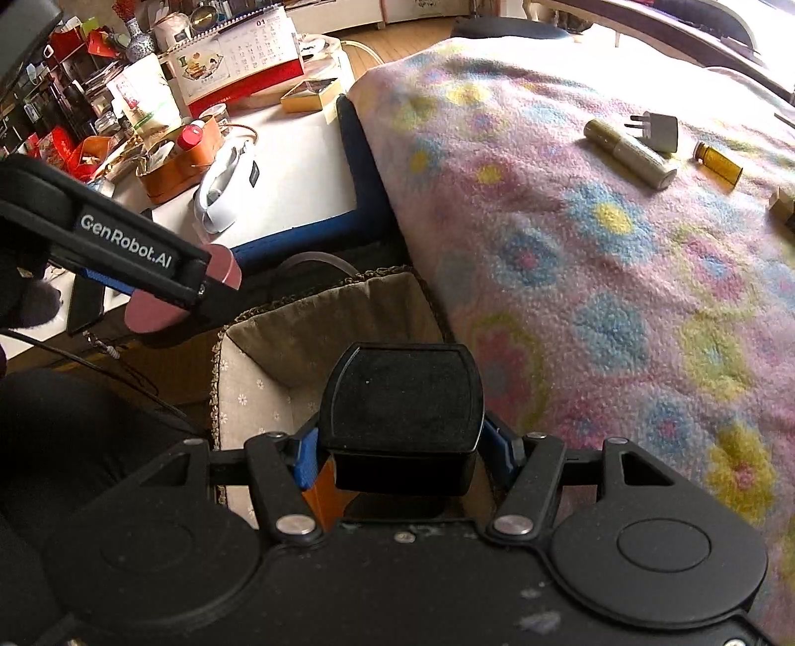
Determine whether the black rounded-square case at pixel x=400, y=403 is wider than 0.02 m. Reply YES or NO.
YES

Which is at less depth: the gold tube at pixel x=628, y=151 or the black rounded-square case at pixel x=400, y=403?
The nearer one is the black rounded-square case.

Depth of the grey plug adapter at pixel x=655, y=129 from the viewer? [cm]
I'd say 23.7 cm.

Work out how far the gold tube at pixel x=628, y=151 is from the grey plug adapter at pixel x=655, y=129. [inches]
Estimated: 2.3 in.

